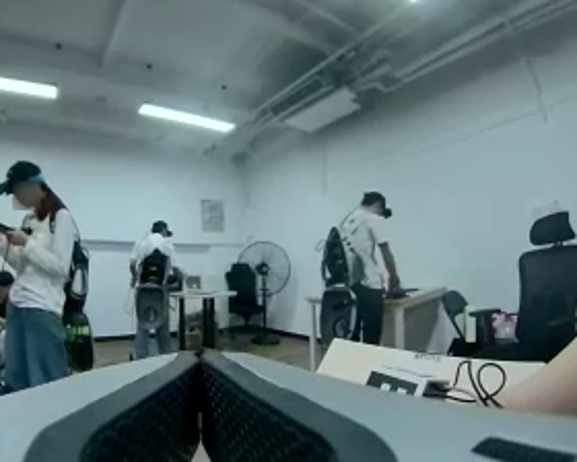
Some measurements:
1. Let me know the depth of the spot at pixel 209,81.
The depth is 3.6 meters.
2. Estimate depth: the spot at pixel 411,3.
Roughly 2.1 meters.
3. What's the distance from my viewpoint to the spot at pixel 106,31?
It's 2.4 meters away.
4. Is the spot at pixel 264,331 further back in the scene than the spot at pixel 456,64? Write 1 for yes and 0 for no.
1
